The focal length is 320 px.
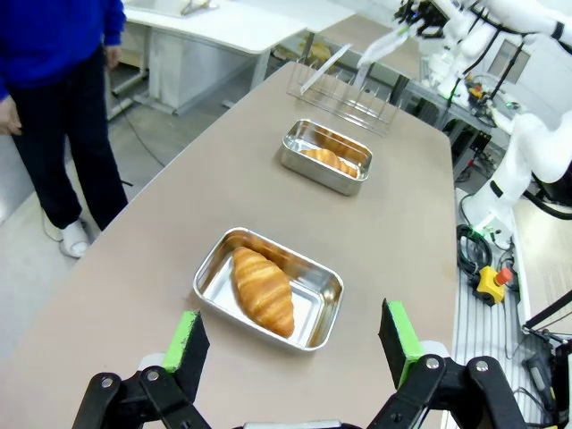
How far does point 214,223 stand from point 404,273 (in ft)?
1.14

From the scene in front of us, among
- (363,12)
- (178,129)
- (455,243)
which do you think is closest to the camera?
(455,243)

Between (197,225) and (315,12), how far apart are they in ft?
7.08

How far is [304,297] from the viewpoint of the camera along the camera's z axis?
1.575 ft

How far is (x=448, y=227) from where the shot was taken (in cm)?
68.1

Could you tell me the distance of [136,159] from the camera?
5.813 ft

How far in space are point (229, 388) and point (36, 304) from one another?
1.27 m

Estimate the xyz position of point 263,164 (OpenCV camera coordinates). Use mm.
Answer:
(-46, -109, 642)

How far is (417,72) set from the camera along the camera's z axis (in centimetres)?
170.8

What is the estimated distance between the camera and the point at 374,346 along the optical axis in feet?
1.49

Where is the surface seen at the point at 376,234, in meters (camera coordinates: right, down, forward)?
(0.173, 0.029, 0.603)

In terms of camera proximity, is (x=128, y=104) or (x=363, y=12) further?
(x=363, y=12)

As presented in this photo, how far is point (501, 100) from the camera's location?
1.96 meters

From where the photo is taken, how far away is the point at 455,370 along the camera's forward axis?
9.9cm

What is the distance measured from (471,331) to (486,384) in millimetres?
753

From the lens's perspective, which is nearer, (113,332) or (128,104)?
(113,332)

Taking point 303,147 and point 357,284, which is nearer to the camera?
point 357,284

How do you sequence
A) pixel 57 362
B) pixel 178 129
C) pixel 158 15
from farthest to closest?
pixel 178 129 > pixel 158 15 > pixel 57 362

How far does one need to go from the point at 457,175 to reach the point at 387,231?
1610 mm

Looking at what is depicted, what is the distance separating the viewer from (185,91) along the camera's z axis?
218.3cm

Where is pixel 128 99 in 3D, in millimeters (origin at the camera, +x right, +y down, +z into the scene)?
(-1157, -876, 2076)

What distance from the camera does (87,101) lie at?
79.4cm

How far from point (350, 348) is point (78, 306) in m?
0.39
